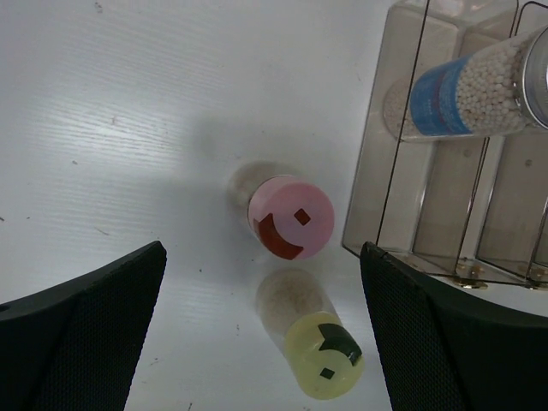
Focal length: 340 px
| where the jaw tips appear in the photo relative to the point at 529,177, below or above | below |
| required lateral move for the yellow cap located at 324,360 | right |
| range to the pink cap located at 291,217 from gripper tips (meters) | 0.05 |
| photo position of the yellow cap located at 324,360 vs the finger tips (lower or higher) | lower |
